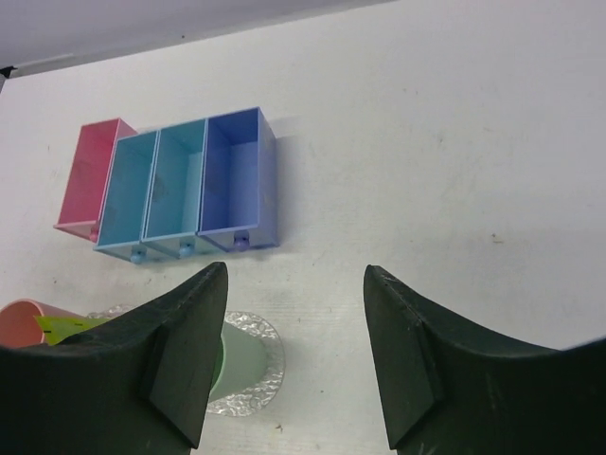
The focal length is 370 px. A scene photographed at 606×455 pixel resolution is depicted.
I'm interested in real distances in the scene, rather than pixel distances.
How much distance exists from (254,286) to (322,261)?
3.64 inches

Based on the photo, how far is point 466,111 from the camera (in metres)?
0.463

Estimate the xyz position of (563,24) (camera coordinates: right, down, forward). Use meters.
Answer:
(0.331, -0.254, 0.464)

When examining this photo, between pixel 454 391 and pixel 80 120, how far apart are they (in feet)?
2.567

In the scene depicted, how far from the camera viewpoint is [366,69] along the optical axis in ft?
1.734

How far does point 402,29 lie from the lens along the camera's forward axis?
1.751 ft

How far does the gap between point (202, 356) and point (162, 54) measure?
2.293 ft

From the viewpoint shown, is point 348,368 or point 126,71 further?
point 126,71

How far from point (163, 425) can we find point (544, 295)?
0.403 m

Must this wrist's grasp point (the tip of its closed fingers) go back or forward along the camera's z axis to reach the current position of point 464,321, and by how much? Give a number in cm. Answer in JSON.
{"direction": "back", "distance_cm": 6.2}

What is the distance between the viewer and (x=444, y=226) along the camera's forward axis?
0.425 meters

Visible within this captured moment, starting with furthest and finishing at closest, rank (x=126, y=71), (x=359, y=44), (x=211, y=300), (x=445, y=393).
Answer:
1. (x=126, y=71)
2. (x=359, y=44)
3. (x=211, y=300)
4. (x=445, y=393)

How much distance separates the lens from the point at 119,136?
1.770ft

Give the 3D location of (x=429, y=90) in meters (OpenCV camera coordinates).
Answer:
(0.169, -0.179, 0.488)

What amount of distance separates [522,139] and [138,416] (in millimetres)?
484

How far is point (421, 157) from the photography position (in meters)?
0.461

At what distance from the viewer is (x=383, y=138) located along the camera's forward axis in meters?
0.485

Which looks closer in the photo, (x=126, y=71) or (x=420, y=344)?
(x=420, y=344)

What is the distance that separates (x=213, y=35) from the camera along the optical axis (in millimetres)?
658

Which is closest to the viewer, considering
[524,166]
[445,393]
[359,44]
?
[445,393]

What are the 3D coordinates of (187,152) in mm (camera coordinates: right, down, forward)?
(-172, -111, 560)

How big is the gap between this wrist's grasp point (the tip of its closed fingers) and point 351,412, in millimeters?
303

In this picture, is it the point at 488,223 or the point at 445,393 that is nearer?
the point at 445,393

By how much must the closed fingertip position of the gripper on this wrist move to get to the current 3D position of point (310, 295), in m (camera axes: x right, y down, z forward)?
(0.014, 0.063, 0.295)

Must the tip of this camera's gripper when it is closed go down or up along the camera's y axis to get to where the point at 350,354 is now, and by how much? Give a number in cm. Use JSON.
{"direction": "down", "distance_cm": 12.2}

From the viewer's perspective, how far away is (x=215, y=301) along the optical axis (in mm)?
129

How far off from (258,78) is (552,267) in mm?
472
